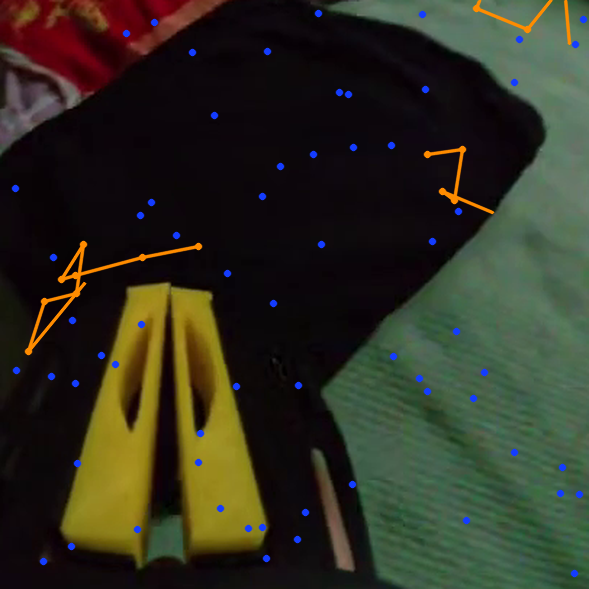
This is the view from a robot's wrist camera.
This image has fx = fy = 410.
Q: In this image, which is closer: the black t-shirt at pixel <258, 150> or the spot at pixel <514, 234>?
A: black t-shirt at pixel <258, 150>
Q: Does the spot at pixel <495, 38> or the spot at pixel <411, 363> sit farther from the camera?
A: spot at pixel <495, 38>
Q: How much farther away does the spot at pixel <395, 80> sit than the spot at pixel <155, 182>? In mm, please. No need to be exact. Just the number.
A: 52
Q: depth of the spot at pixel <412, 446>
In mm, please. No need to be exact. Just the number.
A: 263
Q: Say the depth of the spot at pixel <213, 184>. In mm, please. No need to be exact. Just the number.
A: 276
